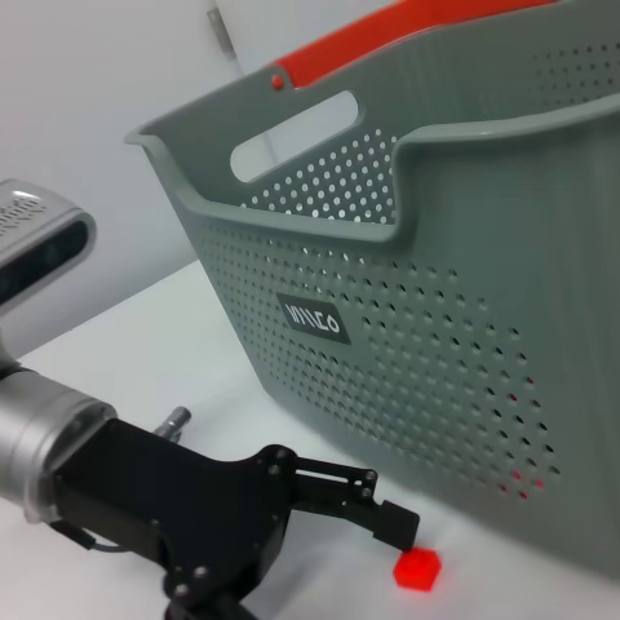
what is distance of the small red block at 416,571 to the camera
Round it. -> The small red block at 416,571 is at a depth of 35 cm.
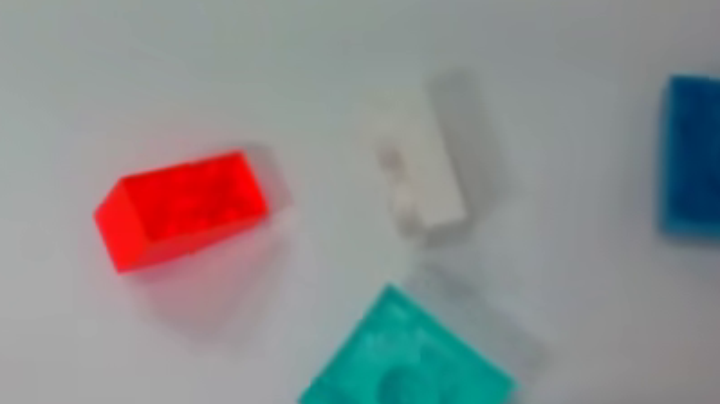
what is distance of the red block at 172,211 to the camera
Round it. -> The red block at 172,211 is at a depth of 23 cm.
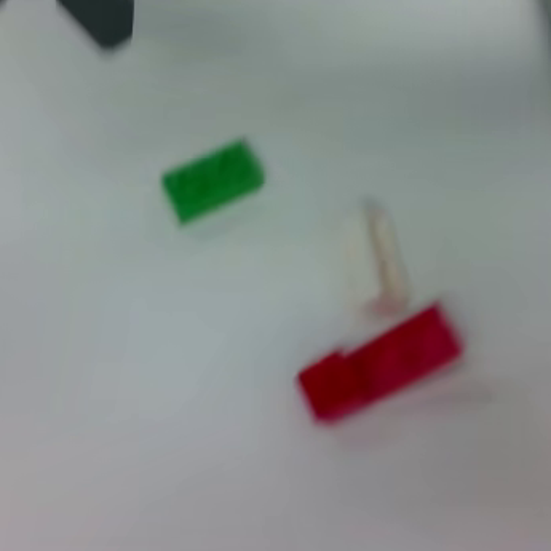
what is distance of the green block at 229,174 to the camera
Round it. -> The green block at 229,174 is at a depth of 32 cm.
